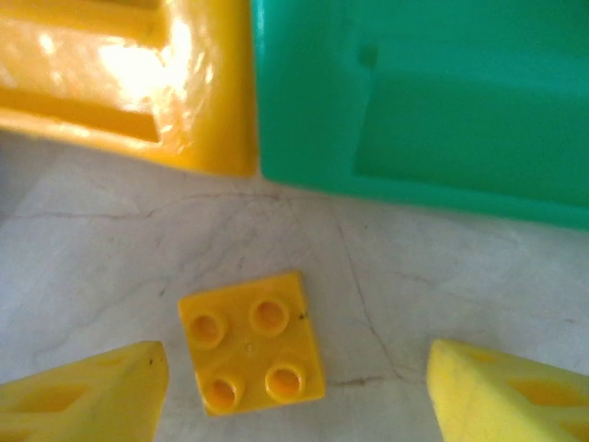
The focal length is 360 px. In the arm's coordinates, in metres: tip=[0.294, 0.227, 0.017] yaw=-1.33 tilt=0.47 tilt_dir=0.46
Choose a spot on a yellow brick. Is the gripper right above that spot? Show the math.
Yellow brick: pixel (250, 343)
Spot straight below the gripper: (295, 358)
Gap right in the picture ≈ -0.011 m
Gap up in the picture ≈ 0.006 m
Picture right, in the arm's axes = (cos(yaw), sin(yaw)) = (cos(-1.33), sin(-1.33)) = (0.238, -0.971)
Picture up, in the arm's axes = (-sin(yaw), cos(yaw)) = (0.971, 0.238)
Move = gap right * picture right + gap up * picture up = -0.011 * (0.238, -0.971) + 0.006 * (0.971, 0.238) = (0.003, 0.012) m
Goal = tip + move = (0.294, 0.227) + (0.003, 0.012) = (0.297, 0.239) m
Length of the move = sqrt(0.003^2 + 0.012^2) = 0.012 m
Lined up (within 0.02 m)? 0.012 < 0.02, so yes
